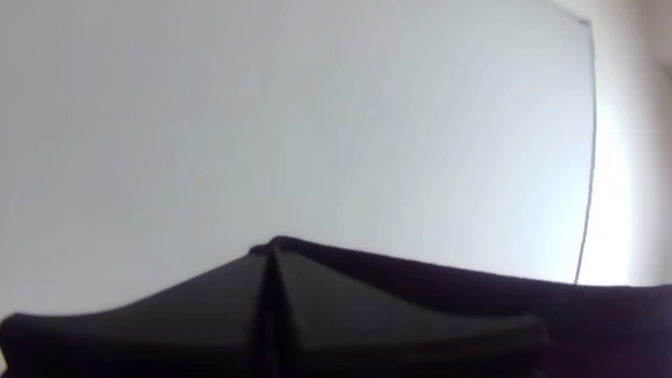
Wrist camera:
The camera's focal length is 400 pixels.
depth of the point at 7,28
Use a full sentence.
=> The point at 7,28 has a depth from the camera of 21.0 inches.
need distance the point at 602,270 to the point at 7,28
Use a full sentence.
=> The point at 602,270 and the point at 7,28 sit about 71.2 inches from each other.
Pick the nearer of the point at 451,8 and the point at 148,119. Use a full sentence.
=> In the depth comparison of the point at 451,8 and the point at 148,119, the closer one is the point at 148,119.
